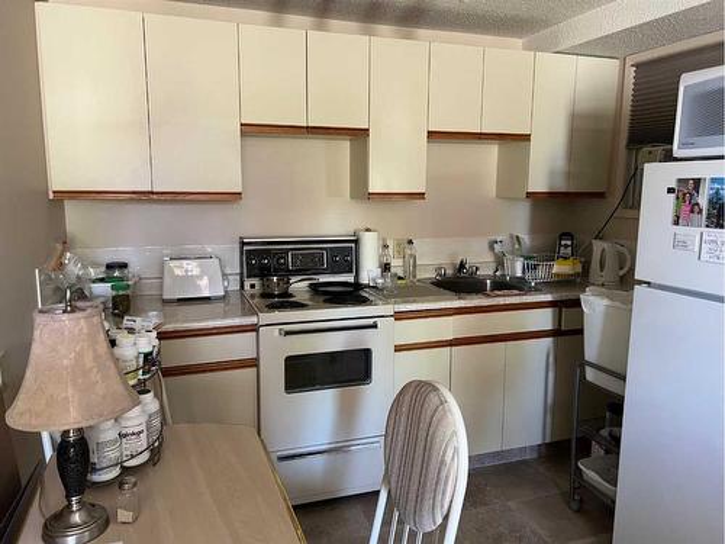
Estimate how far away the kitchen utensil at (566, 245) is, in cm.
321.1
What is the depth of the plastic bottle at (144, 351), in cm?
135.6
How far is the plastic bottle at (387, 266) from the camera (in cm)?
307.6
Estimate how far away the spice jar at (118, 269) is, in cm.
255.1
